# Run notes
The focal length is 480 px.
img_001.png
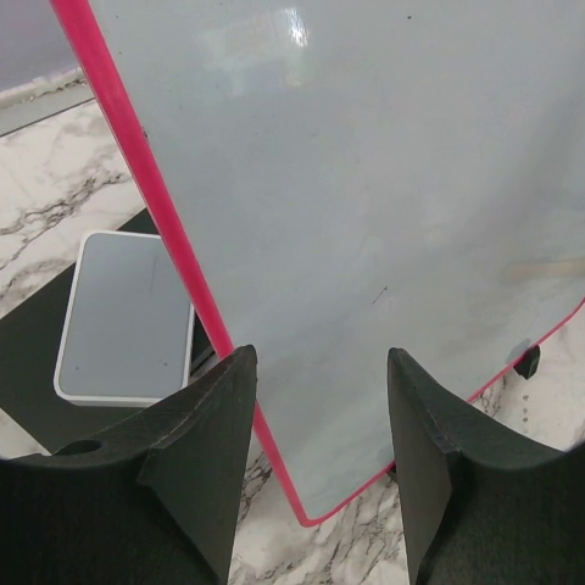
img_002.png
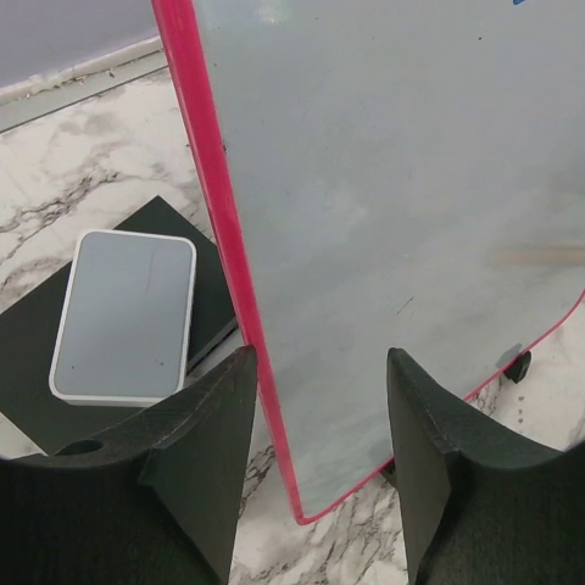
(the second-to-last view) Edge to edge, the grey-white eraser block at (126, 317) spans 6.9 cm.
